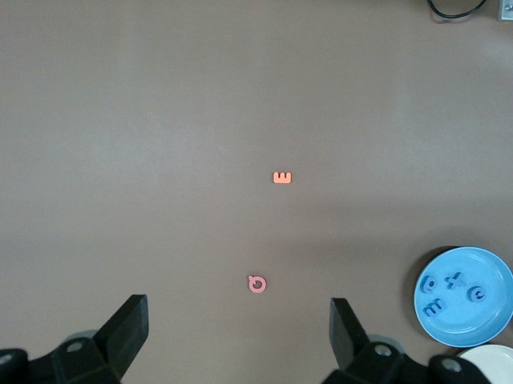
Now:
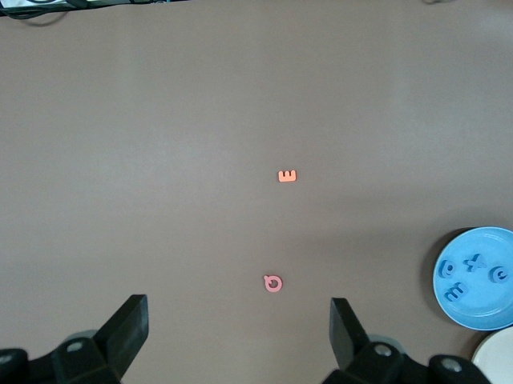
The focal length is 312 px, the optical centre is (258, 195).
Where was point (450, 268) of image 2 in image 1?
[431, 284]
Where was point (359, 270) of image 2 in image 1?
[344, 278]
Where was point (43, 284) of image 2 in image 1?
[17, 265]
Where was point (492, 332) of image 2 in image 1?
[465, 349]
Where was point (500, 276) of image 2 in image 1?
[478, 295]
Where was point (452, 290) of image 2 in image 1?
[431, 306]
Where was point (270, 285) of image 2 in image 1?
[254, 285]
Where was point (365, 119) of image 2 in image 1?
[365, 129]
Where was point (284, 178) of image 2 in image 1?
[279, 179]
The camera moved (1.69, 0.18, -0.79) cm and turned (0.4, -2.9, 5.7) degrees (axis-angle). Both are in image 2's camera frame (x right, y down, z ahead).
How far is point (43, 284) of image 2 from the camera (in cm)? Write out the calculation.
Same point in image 1: (17, 265)
Lens distortion: small
Corrected for the turn = (17, 265) rotated by (-0.4, 2.9, -5.7) degrees = (49, 287)
Disparity in x = 49 - 43 = 6 px, too small to triangulate
Depth by eye ≈ 63.0 cm
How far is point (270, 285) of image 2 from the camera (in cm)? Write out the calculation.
Same point in image 1: (254, 285)
Lens distortion: small
Corrected for the turn = (254, 285) rotated by (-0.4, 2.9, -5.7) degrees = (279, 287)
Disparity in x = 279 - 270 = 9 px, too small to triangulate
Depth by eye ≈ 61.1 cm
